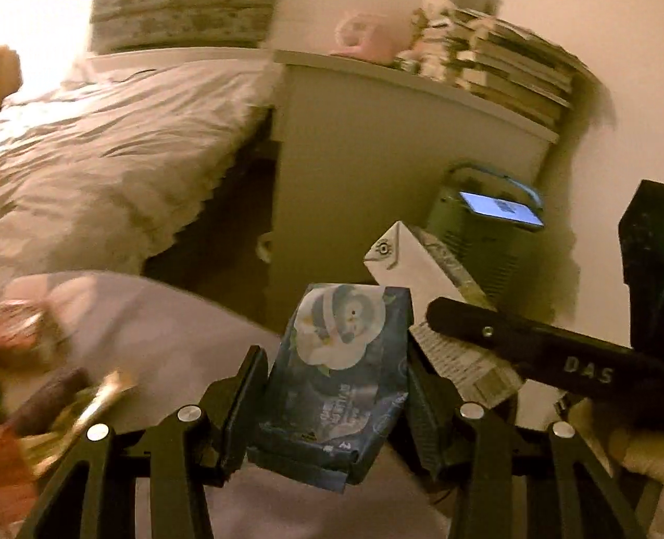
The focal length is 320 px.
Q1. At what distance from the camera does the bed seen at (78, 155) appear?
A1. About 66 cm.

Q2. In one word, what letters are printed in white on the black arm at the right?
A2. DAS

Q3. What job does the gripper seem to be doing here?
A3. Picking up a packet

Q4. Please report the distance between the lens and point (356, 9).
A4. About 125 cm.

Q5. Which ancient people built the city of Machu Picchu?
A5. The Inca built Machu Picchu in the 15th century.

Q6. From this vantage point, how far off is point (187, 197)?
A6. About 74 cm.

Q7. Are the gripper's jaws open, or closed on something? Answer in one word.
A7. Closed

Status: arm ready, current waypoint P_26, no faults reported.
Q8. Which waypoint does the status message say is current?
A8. P_26

